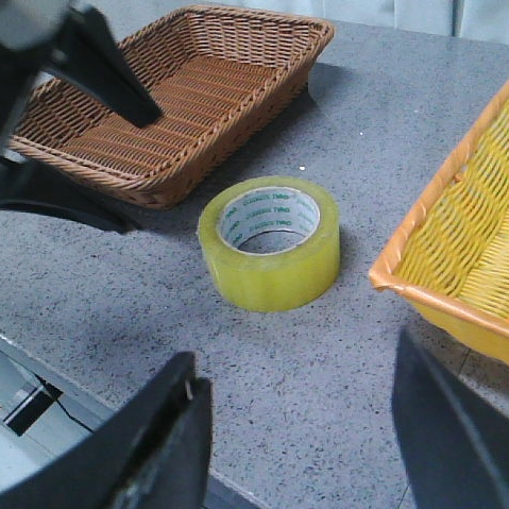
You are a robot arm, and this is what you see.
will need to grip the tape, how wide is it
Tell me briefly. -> Roughly 10.4cm.
